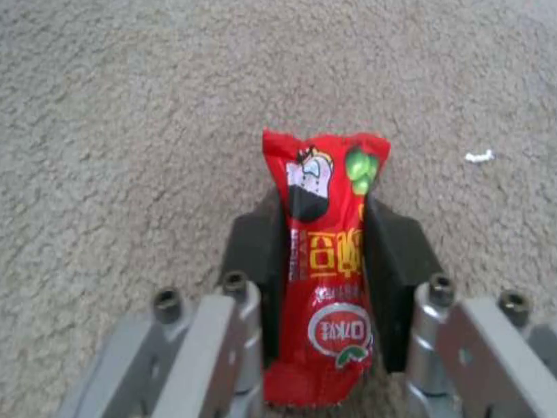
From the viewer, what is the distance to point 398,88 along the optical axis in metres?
0.15

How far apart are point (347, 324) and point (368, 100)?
8.3cm

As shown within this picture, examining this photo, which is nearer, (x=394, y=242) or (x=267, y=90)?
(x=394, y=242)

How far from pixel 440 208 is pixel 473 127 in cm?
3.9

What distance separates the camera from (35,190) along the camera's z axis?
0.411 ft

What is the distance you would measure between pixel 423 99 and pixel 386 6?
0.161 feet

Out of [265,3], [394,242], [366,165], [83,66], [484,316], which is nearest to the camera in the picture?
[484,316]

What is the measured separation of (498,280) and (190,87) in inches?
5.46

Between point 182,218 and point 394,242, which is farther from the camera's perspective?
point 182,218

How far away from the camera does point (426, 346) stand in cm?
7.8

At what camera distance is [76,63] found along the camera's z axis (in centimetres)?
14.7

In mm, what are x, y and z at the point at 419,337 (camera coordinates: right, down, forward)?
(34, 23, 78)

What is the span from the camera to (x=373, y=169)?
4.49 inches

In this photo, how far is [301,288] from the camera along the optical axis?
0.10 meters

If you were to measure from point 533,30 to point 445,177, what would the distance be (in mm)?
103

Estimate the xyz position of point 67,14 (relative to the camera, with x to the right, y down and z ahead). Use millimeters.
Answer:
(-97, -67, 157)

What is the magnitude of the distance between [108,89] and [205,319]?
0.357 feet

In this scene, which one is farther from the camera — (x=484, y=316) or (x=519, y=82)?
(x=519, y=82)

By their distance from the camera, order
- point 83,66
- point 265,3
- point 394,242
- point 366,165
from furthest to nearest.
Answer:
point 265,3 > point 83,66 > point 366,165 > point 394,242

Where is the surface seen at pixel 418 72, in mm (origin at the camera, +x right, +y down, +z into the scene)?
(68, -50, 158)

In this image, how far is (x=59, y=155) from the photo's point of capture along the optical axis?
5.16 inches

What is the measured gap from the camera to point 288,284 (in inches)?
4.16

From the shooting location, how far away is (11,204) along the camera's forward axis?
4.83 inches
